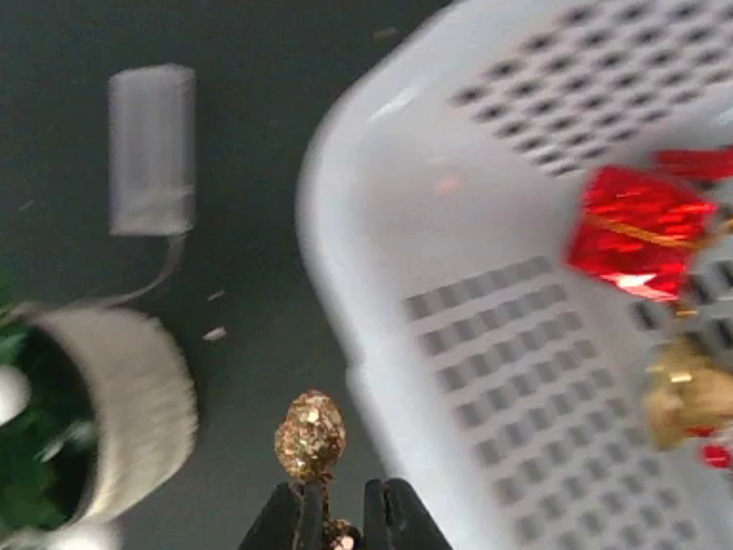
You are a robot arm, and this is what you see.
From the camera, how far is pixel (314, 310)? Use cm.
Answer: The depth is 31.8 centimetres.
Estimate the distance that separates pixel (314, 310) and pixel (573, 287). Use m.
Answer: Best guess: 0.111 metres.
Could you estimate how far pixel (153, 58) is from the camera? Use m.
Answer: The camera is 0.351 metres from pixel (153, 58).
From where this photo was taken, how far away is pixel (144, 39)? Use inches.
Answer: Somewhere near 13.9 inches.
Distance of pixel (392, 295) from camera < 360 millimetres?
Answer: Yes.
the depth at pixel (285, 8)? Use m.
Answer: It's 0.316 metres away.
